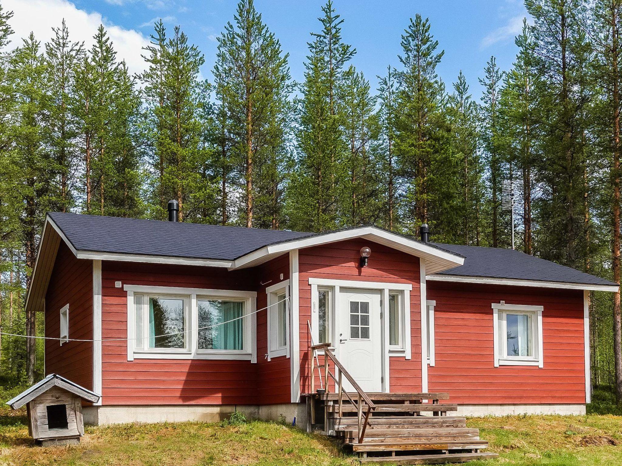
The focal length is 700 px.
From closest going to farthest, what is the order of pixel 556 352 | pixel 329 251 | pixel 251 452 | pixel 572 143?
pixel 251 452 < pixel 329 251 < pixel 556 352 < pixel 572 143

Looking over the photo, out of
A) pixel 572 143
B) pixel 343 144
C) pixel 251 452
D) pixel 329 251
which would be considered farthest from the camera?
pixel 343 144

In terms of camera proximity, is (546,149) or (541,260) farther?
(546,149)

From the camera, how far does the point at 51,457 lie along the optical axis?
10.1 metres

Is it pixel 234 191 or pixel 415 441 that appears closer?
pixel 415 441

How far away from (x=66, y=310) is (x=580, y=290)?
12369mm

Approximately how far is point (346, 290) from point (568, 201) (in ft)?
47.6

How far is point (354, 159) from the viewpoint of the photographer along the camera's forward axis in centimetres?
3203

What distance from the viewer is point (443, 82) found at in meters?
31.4

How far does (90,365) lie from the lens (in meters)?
12.9

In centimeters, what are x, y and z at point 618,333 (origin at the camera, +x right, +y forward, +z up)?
(922, 2084, -303)

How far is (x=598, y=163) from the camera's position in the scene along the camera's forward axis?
23.2 metres

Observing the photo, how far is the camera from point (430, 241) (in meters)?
28.0

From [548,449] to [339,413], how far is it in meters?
3.75

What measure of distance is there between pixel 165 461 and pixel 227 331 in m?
4.41

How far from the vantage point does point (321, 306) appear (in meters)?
13.1

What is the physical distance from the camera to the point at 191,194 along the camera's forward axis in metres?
27.2

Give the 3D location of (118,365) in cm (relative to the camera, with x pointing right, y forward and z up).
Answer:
(-359, 1296, -247)

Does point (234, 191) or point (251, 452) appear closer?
point (251, 452)

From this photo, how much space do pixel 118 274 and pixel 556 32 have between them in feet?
61.8

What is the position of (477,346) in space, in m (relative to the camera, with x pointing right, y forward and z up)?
(3.94, 16.44, -2.67)

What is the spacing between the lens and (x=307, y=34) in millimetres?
30062

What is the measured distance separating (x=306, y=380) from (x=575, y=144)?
16.3 meters
